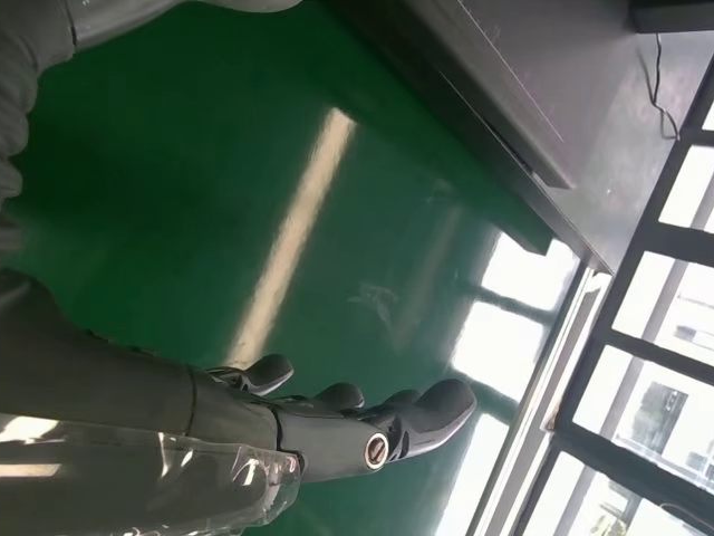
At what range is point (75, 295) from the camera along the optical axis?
25.8cm

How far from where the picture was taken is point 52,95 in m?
0.226

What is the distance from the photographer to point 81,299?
261 mm

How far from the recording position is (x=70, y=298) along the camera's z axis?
25.6cm
